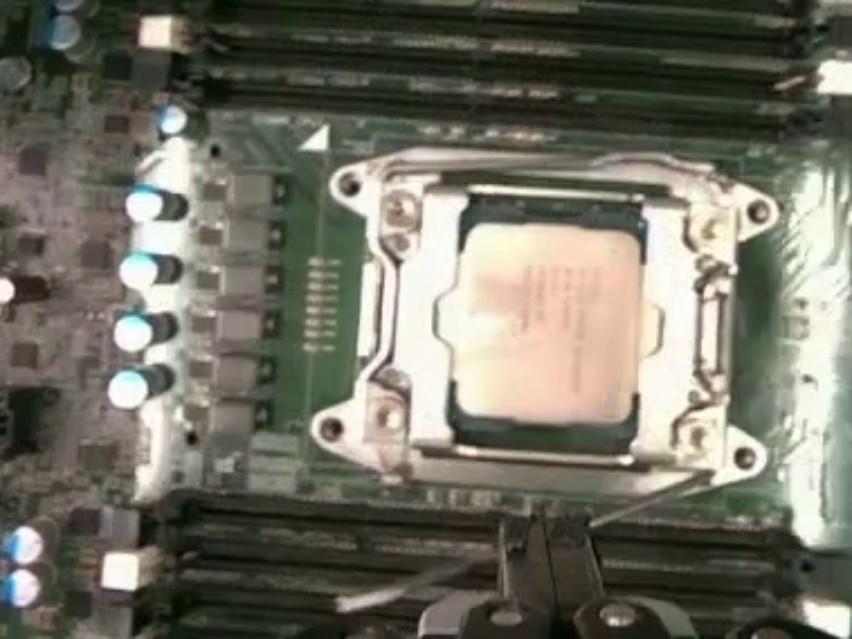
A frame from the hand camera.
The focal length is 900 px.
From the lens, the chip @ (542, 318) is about 19.7 cm away.
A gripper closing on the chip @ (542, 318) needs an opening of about 4.5 cm.
